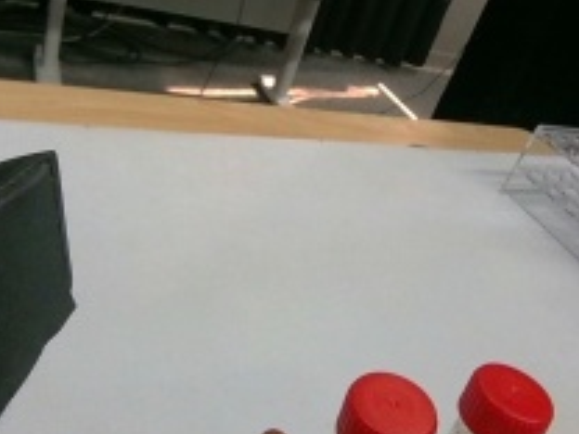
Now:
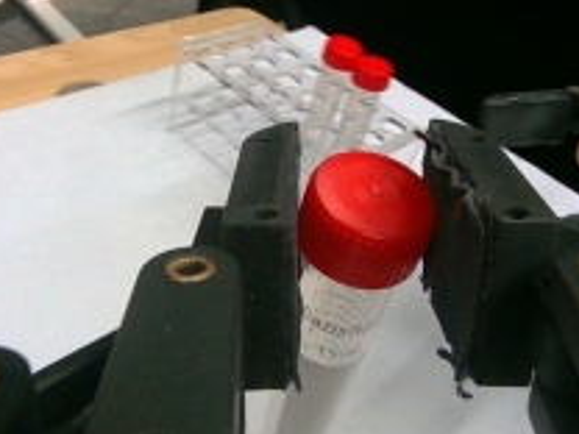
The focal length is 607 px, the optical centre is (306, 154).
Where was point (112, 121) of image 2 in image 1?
[459, 173]
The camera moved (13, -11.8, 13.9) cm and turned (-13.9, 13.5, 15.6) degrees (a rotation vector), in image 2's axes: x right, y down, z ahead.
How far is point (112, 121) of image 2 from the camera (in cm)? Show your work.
Same point in image 1: (459, 173)
Lens distortion: small
Corrected for the turn = (459, 173) rotated by (13.9, -13.5, -15.6) degrees = (295, 4)
Shift in x = 295 − 112 = 183 px
Pixels from centre = 295 − 306 = -11 px
Depth = (focal length × move right − pixels from centre × move ahead) / shift = (607 × 13 − (-11) × 13.9) / 183 = (7891 − (-152.9)) / 183 = 8043.9 / 183 = 44.0 cm
